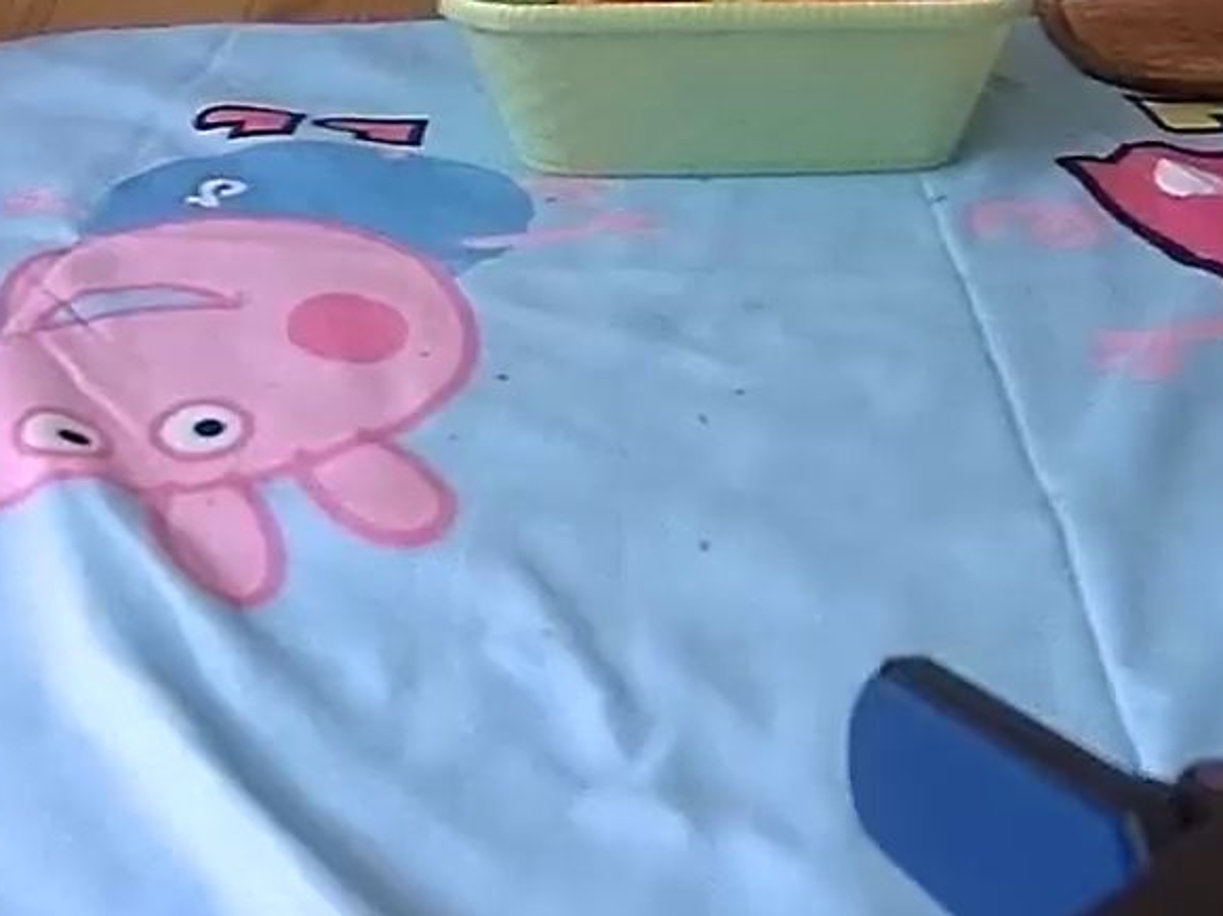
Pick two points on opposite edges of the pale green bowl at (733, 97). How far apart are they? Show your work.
Physical size ≈ 15.1 cm
Edge pixels: (468, 40), (1007, 33)
Apparent size = √((1007 - 468)² + (40 - 33)²) = 539 px
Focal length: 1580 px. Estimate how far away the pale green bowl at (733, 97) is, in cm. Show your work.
Distance from the camera = focal length · physical size / apparent size = 1580 · 15.1 / 539 = 44.3 cm
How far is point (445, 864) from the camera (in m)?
0.227
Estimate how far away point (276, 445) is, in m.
0.332
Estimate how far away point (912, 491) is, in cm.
29.4
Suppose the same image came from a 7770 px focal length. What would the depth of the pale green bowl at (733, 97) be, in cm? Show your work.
Distance from the camera = focal length · physical size / apparent size = 7770 · 15.1 / 539 = 217.7 cm
